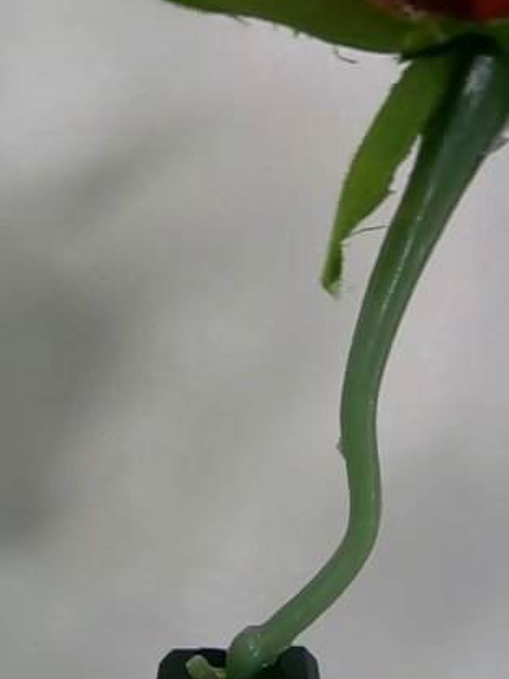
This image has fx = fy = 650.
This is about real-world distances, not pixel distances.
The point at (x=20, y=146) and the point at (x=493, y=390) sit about 135 mm from each other.
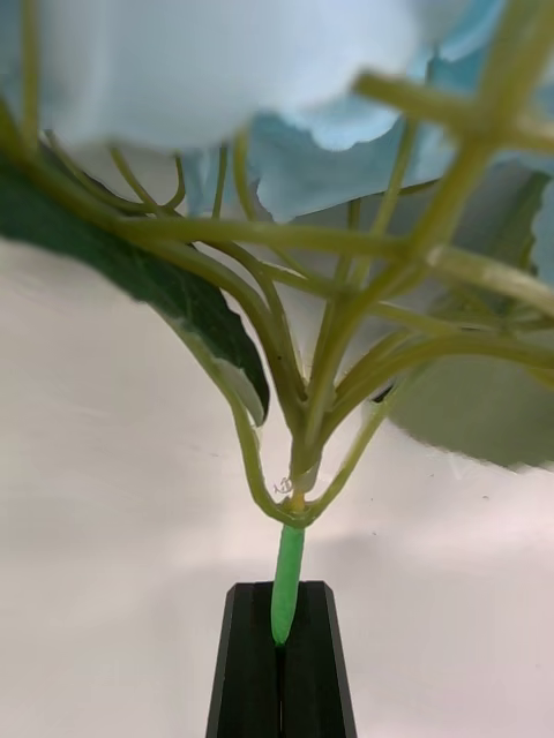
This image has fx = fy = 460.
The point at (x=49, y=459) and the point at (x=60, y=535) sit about 25 mm from each other.
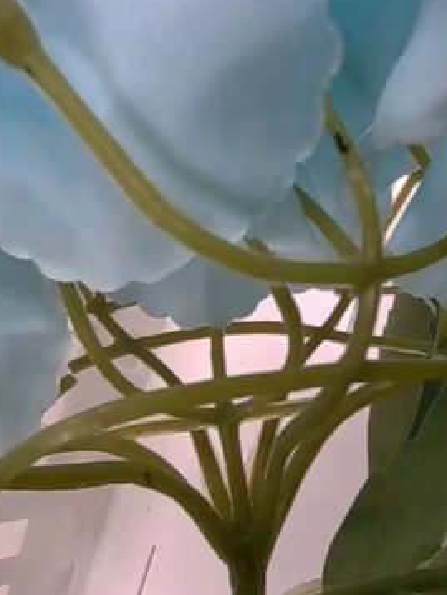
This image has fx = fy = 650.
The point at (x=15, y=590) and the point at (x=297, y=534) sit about 111 mm from each other.
